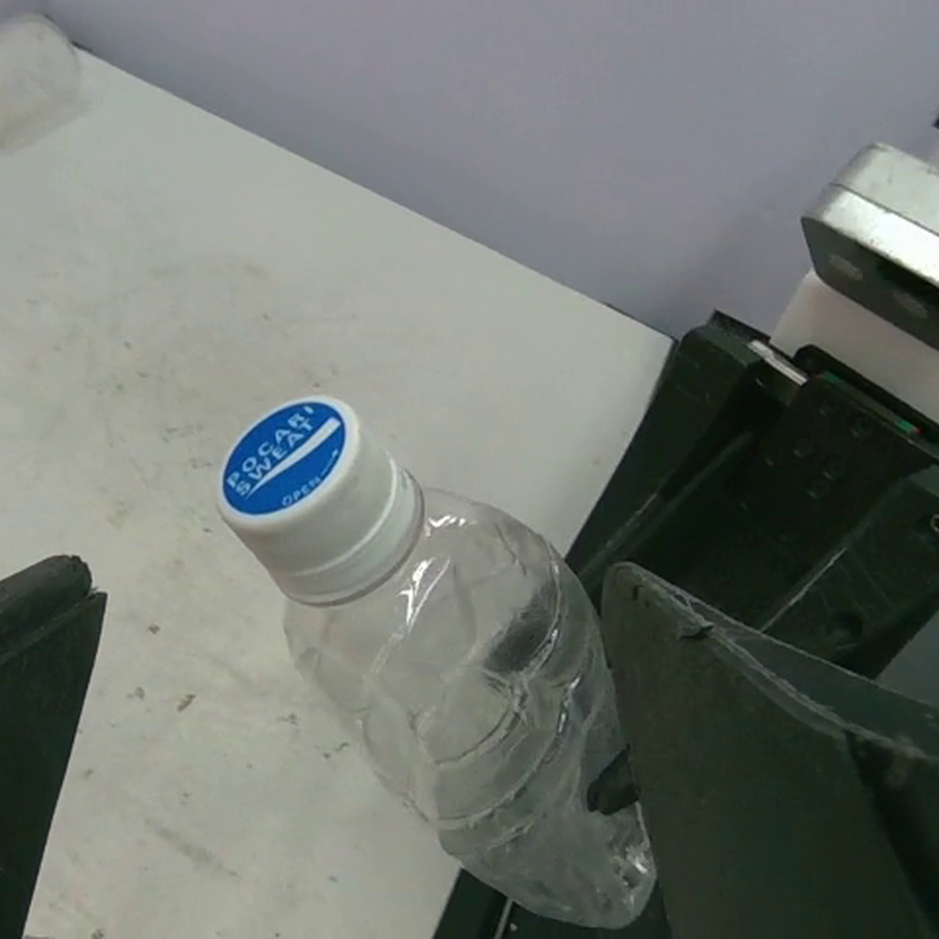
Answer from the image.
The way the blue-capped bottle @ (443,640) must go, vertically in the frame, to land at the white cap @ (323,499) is up.
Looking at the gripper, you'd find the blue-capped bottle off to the right in this shot.
